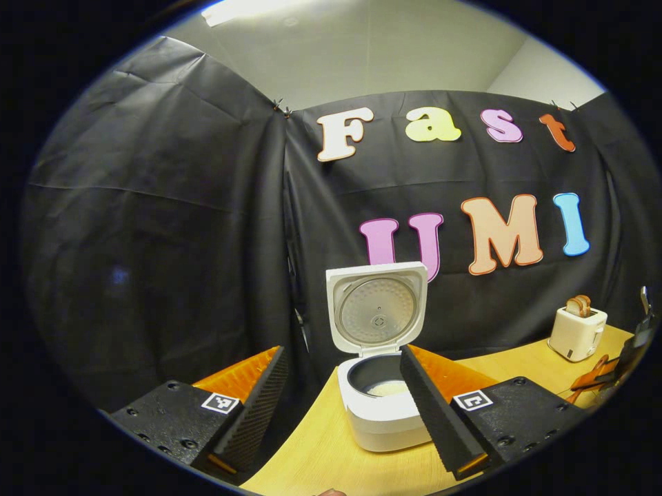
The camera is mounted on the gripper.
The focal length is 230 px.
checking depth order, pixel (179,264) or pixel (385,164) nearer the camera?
pixel (179,264)
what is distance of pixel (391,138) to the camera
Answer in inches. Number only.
30.9
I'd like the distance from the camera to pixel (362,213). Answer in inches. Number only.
32.6
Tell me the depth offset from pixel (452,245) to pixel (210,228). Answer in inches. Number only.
-5.9
